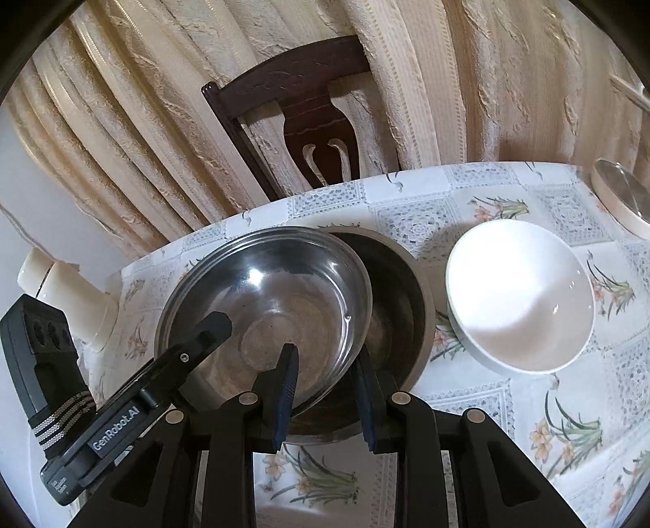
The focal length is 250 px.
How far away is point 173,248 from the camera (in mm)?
379

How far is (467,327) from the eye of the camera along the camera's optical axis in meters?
0.167

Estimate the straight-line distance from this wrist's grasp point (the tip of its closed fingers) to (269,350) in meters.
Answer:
0.057

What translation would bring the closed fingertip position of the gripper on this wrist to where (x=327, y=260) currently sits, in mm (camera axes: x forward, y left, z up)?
(42, 1, 53)

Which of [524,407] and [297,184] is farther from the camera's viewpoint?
[297,184]

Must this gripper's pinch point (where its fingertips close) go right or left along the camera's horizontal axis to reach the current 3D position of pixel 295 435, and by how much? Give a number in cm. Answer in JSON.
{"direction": "left", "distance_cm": 2.0}

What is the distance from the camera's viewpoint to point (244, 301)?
0.623 ft

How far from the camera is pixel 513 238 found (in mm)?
143

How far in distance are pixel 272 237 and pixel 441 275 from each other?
144 mm

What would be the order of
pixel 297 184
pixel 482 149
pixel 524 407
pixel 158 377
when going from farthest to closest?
pixel 297 184
pixel 482 149
pixel 524 407
pixel 158 377

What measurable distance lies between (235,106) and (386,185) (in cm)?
42.4

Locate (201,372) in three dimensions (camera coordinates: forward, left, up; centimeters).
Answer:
(14.2, 8.3, -5.7)

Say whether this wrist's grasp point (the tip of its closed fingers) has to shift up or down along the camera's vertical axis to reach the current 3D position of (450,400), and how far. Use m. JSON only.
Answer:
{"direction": "down", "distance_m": 0.044}

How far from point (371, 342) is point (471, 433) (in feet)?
0.410

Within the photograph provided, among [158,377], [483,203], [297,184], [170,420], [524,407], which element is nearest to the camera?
[170,420]

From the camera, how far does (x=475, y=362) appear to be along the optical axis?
15.3 centimetres

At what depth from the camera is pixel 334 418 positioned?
0.439 ft

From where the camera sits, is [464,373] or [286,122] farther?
[286,122]

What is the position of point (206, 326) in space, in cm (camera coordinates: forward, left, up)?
(13.9, 7.4, -2.5)

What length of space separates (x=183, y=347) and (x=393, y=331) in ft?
0.455

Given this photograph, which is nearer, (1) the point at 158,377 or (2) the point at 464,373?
(1) the point at 158,377

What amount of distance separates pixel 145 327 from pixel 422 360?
1.242ft

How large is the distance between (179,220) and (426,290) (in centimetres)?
77.8

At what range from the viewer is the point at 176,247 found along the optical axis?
37.5 centimetres

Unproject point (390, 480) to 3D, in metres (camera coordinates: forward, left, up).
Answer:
(0.128, -0.043, -0.133)

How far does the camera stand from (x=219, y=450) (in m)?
0.053

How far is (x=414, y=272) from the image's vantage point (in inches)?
6.18
